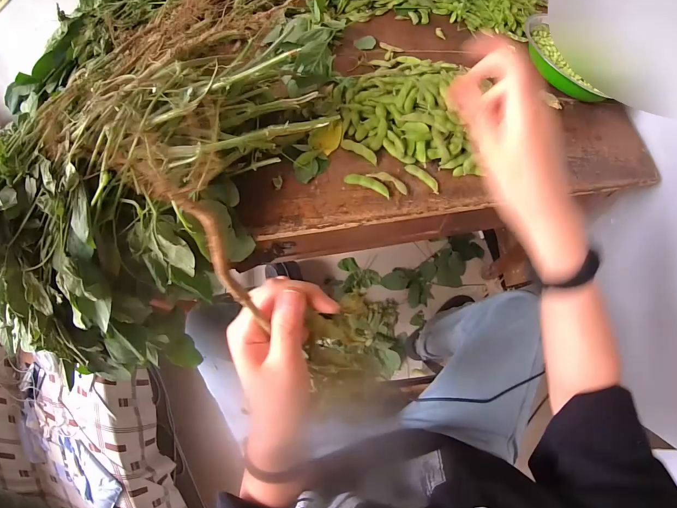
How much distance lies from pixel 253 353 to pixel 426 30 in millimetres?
558

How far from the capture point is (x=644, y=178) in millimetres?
375

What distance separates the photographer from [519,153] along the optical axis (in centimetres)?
19.6

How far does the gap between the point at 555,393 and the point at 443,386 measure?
27.4cm

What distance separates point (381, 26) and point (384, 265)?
836mm

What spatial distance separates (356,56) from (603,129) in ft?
1.422

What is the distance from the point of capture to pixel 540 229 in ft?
0.682

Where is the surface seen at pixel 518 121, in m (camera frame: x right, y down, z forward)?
(0.120, -0.090, 0.190)

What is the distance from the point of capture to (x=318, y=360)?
0.877 feet

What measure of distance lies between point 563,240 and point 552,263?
0.77 inches

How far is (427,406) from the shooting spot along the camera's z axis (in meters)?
0.519

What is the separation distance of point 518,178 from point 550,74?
1.254 feet

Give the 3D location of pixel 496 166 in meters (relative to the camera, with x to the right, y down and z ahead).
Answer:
(0.110, -0.061, 0.211)

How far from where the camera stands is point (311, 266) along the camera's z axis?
118.1 centimetres

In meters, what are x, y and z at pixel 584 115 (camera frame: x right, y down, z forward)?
(0.400, -0.229, 0.409)

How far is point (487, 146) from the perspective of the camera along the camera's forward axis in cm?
21.4

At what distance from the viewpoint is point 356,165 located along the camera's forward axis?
394 mm

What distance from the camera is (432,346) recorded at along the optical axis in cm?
91.6
